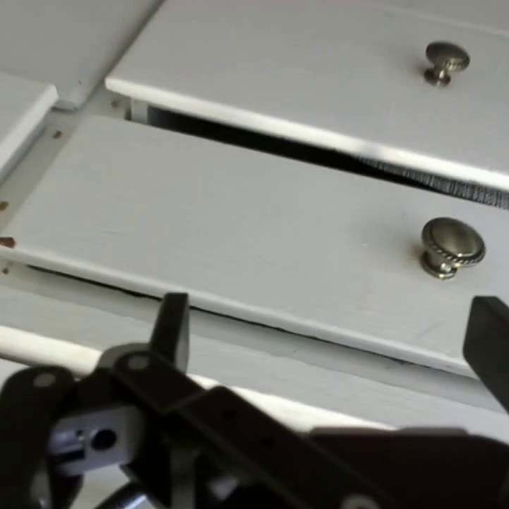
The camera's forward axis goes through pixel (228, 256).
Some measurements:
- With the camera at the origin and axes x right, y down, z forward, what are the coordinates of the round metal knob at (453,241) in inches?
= (4.2, -0.3, 9.6)
